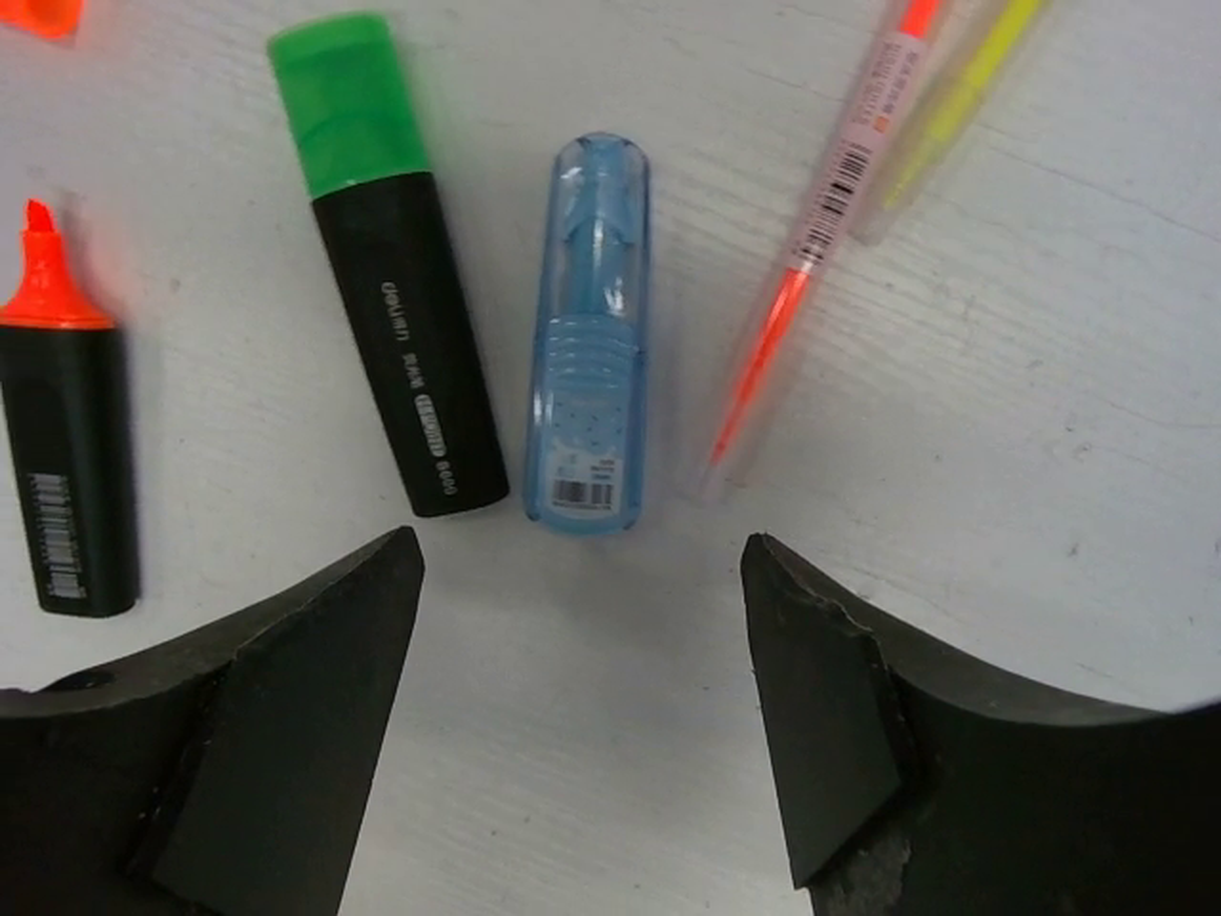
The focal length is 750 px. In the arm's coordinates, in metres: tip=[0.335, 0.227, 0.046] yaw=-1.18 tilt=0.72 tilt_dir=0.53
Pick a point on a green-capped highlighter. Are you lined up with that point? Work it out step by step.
Green-capped highlighter: pixel (384, 258)
Going straight down, the gripper lands at: (591, 531)
Offset right in the image ≈ -0.044 m
Offset up in the image ≈ 0.059 m
Image right, in the arm's axes = (cos(yaw), sin(yaw)) = (cos(-1.18), sin(-1.18)) = (0.381, -0.925)
Image up, in the arm's axes = (-sin(yaw), cos(yaw)) = (0.925, 0.381)
Move = offset right × image right + offset up × image up = -0.044 × (0.381, -0.925) + 0.059 × (0.925, 0.381) = (0.038, 0.063) m
Goal = tip + move = (0.335, 0.227) + (0.038, 0.063) = (0.373, 0.290) m
Distance to move = √(0.038² + 0.063²) = 0.074 m
Lined up (within 0.02 m)? 0.074 ≥ 0.02, so no
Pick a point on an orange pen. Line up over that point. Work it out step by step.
Orange pen: pixel (821, 229)
Going straight down, the gripper lands at: (591, 531)
Offset right in the image ≈ 0.046 m
Offset up in the image ≈ 0.065 m
Image right, in the arm's axes = (cos(yaw), sin(yaw)) = (cos(-1.18), sin(-1.18)) = (0.381, -0.925)
Image up, in the arm's axes = (-sin(yaw), cos(yaw)) = (0.925, 0.381)
Move = offset right × image right + offset up × image up = 0.046 × (0.381, -0.925) + 0.065 × (0.925, 0.381) = (0.078, -0.018) m
Goal = tip + move = (0.335, 0.227) + (0.078, -0.018) = (0.413, 0.209) m
Distance to move = √(0.078² + (-0.018)²) = 0.080 m
Lined up to begin with (within 0.02 m)? 0.080 ≥ 0.02, so no
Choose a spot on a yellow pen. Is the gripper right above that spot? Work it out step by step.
Yellow pen: pixel (954, 98)
Going straight down, the gripper lands at: (591, 531)
Offset right in the image ≈ 0.072 m
Offset up in the image ≈ 0.091 m
Image right, in the arm's axes = (cos(yaw), sin(yaw)) = (cos(-1.18), sin(-1.18)) = (0.381, -0.925)
Image up, in the arm's axes = (-sin(yaw), cos(yaw)) = (0.925, 0.381)
Move = offset right × image right + offset up × image up = 0.072 × (0.381, -0.925) + 0.091 × (0.925, 0.381) = (0.112, -0.032) m
Goal = tip + move = (0.335, 0.227) + (0.112, -0.032) = (0.447, 0.195) m
Distance to move = √(0.112² + (-0.032)²) = 0.116 m
Lined up (within 0.02 m)? 0.116 ≥ 0.02, so no
